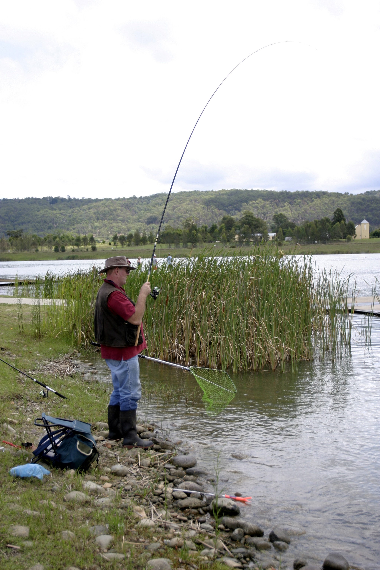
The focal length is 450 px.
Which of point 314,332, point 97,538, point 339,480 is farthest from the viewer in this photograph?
point 314,332

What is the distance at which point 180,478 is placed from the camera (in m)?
4.04

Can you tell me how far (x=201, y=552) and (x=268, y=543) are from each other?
57 cm

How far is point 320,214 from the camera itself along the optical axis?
74500mm

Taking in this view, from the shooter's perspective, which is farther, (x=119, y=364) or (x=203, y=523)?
(x=119, y=364)

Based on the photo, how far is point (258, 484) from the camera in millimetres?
4188

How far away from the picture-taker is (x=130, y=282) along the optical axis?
1020 cm

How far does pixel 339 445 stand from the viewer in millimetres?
5148

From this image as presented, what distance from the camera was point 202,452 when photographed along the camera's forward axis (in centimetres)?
494

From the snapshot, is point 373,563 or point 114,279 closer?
point 373,563

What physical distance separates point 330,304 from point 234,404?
4357 millimetres

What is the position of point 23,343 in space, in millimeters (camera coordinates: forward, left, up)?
(9609, 3572, -1246)

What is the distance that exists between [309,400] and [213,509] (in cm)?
380

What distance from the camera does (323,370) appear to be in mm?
8656

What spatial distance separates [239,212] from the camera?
1799 inches

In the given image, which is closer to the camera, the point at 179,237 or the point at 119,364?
the point at 119,364

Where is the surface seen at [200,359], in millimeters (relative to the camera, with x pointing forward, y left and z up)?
(8766, -198, -1463)

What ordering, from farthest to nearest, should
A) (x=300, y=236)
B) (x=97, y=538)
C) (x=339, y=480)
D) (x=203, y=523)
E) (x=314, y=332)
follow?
(x=300, y=236) → (x=314, y=332) → (x=339, y=480) → (x=203, y=523) → (x=97, y=538)

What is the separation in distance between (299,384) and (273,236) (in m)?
4.12

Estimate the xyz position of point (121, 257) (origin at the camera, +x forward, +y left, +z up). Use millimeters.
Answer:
(4457, 683, 272)

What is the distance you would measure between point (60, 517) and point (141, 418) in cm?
316

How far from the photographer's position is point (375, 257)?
213 ft

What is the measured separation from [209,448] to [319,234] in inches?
2620
